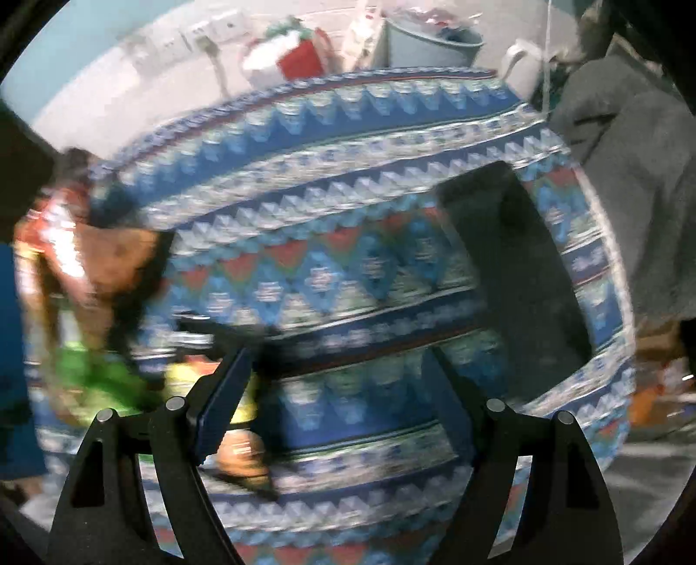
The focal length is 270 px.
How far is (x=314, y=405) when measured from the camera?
5.68 inches

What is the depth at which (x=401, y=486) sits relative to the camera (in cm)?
12.2

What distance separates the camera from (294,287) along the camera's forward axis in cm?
16.4

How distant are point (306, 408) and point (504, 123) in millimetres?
276

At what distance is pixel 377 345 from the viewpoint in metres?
0.150

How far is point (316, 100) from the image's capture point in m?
0.173

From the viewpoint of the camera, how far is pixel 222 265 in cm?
17.2

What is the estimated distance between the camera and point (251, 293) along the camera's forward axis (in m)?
0.166

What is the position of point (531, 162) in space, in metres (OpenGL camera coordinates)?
(0.163, 0.099, -0.165)

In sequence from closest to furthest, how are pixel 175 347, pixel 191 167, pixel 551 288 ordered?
1. pixel 551 288
2. pixel 175 347
3. pixel 191 167

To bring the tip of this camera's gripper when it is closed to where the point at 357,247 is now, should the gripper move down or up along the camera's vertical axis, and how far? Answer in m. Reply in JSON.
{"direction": "up", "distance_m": 0.057}

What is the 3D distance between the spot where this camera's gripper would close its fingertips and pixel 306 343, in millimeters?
32

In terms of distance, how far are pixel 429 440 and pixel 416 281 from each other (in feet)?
0.313

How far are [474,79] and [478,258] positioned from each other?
0.202 m

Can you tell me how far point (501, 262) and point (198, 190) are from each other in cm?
22.1

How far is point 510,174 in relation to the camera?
5.82 inches

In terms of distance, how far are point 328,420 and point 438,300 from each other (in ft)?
0.313

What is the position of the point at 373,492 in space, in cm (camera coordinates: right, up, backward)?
(2.2, -12.6, -12.2)

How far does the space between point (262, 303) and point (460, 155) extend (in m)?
0.173

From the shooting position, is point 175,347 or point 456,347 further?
point 175,347

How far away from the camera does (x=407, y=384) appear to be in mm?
142

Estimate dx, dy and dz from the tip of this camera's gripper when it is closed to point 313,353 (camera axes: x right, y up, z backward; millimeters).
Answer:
(-15, -6, -24)

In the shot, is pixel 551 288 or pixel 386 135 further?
pixel 386 135

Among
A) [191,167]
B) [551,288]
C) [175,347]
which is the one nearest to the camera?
[551,288]

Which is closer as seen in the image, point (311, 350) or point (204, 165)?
point (311, 350)

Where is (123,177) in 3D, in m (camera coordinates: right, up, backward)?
(-0.208, 0.101, -0.185)

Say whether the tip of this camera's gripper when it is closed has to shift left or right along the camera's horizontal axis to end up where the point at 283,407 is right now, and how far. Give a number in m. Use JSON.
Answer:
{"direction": "left", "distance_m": 0.033}
